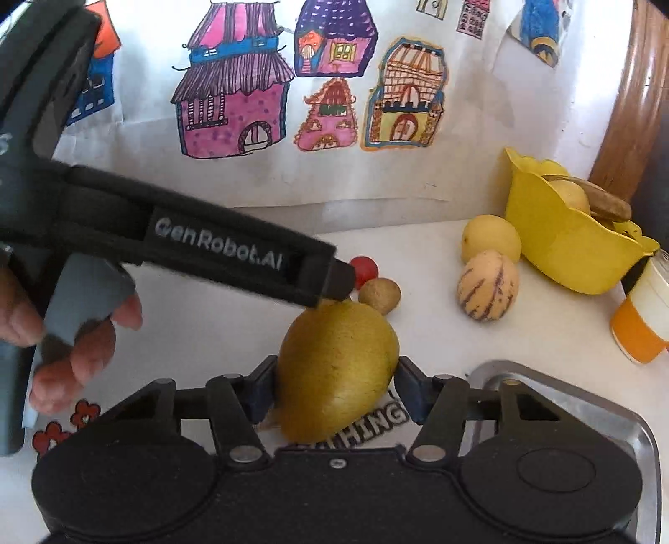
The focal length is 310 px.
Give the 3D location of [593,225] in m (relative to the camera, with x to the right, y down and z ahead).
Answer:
(0.226, -0.056, 0.204)

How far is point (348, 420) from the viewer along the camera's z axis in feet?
0.36

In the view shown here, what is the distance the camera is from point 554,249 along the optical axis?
0.26 meters

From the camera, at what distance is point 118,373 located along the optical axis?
14.4cm

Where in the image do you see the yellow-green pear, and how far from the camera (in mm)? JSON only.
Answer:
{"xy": [335, 360], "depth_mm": 112}

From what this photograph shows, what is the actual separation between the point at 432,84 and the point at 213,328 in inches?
10.24

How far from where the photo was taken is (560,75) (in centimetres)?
26.4

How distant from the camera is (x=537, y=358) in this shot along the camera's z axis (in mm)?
209

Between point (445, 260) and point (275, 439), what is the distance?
22.0 centimetres

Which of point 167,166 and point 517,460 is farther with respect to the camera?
point 167,166

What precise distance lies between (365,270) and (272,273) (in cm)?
13.9

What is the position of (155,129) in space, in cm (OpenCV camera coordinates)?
(-11.9, -10.4, 15.8)

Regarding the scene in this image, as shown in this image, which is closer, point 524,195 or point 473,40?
point 473,40

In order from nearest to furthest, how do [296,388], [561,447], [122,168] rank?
[561,447], [296,388], [122,168]

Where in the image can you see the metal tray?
(606, 402)

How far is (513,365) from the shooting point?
182 millimetres

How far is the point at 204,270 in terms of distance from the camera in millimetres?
80

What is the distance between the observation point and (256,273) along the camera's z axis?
9.0 centimetres

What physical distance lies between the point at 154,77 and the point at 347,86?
0.13 m
